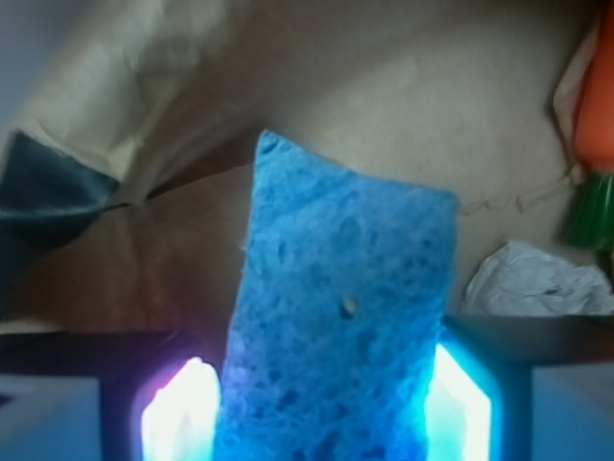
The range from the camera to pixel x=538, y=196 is 0.158 m.
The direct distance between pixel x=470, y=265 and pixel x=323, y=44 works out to 0.111 m.
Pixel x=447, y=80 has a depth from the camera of 0.155 m.
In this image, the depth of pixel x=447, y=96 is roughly 0.156 m.
